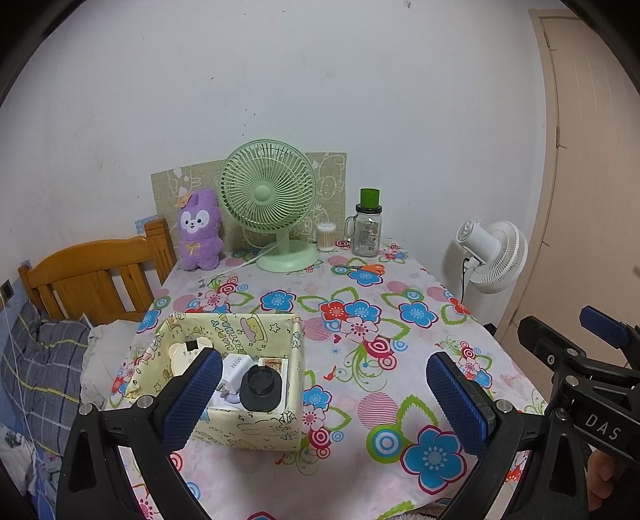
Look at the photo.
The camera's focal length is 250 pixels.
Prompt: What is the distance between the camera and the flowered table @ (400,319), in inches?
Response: 18 in.

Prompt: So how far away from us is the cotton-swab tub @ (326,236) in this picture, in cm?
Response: 70 cm.

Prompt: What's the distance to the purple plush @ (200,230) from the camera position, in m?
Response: 0.59 m.

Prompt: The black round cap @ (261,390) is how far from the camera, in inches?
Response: 11 in.

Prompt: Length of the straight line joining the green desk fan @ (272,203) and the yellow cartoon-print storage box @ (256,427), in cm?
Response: 42 cm.

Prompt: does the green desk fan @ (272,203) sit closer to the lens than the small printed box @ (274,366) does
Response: Nope.

